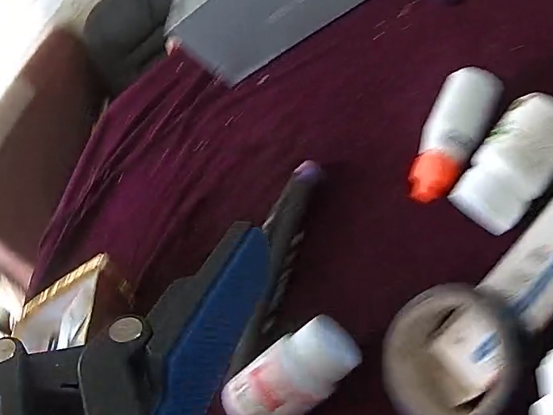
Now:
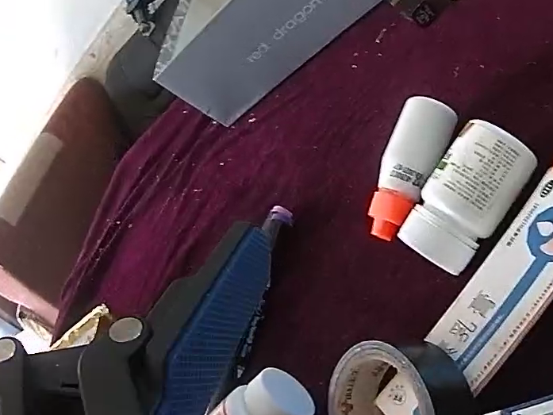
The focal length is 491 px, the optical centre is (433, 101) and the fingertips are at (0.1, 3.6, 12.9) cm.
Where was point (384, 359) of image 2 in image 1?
[449, 301]
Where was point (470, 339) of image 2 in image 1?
[530, 285]
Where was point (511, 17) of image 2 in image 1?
[545, 5]
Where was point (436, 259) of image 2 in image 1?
[491, 215]
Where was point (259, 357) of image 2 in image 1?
[293, 312]
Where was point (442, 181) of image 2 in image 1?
[506, 145]
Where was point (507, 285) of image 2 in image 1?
out of view
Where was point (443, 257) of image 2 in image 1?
[499, 213]
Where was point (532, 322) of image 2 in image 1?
out of view
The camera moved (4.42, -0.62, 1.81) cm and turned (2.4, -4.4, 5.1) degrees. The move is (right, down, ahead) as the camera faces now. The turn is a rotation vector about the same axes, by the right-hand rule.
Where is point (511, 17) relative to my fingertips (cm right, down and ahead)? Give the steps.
In image 1: (545, 5)
Lens distortion: small
With the camera's turn undone = (545, 5) rotated by (-2.4, 4.4, -5.1) degrees = (576, 13)
Disparity in x = 576 − 511 = 65 px
Pixels from centre = 576 − 433 = 143 px
Depth = (focal length × move right − pixels from centre × move ahead) / disparity = (491 × 4.42 − 143 × 1.81) / 65 = (2170.22 − 258.83) / 65 = 1911.39 / 65 = 29.4 cm
Right of the camera ≈ 4.7 cm
Down from the camera ≈ -5.2 cm
From the fingertips = (right, down, depth) − fingertips = (4.7, -5.2, 29.4) − (0.1, 3.6, 12.9) = (4.6, -8.8, 16.5) cm
Between the fingers? no
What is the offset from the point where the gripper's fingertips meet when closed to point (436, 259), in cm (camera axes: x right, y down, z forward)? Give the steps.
In image 1: (491, 215)
Lens distortion: small
With the camera's turn undone = (491, 215) rotated by (-2.4, 4.4, -5.1) degrees = (542, 231)
Disparity in x = 542 − 436 = 106 px
Pixels from centre = 542 − 433 = 109 px
Depth = (focal length × move right − pixels from centre × move ahead) / disparity = (491 × 4.42 − 109 × 1.81) / 106 = (2170.22 − 197.29) / 106 = 1972.93 / 106 = 18.6 cm
Right of the camera ≈ 0.1 cm
Down from the camera ≈ 6.2 cm
From the fingertips = (right, down, depth) − fingertips = (0.1, 6.2, 18.6) − (0.1, 3.6, 12.9) = (0.0, 2.6, 5.7) cm
Between the fingers? no
